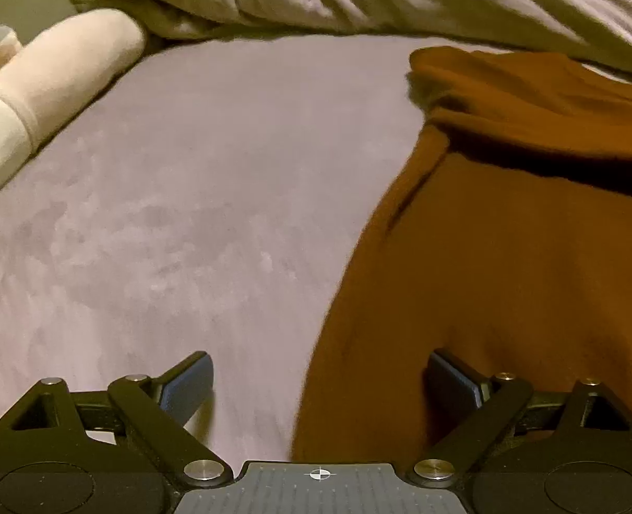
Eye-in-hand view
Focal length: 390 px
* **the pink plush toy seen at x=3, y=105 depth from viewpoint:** 31.5 centimeters.
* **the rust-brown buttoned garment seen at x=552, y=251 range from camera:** 17.1 centimeters.
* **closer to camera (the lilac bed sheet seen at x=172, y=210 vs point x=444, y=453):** Point x=444, y=453.
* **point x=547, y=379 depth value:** 12.9 centimeters.
